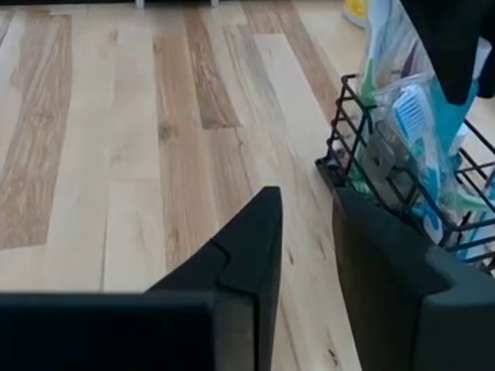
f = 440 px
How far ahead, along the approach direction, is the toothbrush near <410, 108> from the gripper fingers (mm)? 109 millimeters.
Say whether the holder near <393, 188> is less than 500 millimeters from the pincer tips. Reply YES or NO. YES.
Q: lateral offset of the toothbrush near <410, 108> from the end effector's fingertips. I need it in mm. Right: 60 millimeters.
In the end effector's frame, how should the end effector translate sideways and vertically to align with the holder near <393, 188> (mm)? Right: 75 millimeters, down: 85 millimeters.
